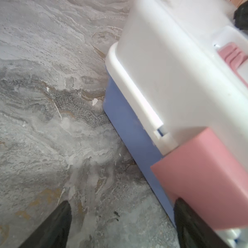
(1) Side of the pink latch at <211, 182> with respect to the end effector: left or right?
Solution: Right.
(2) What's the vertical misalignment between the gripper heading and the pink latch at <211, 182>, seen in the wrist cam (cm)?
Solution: 2.8cm up.
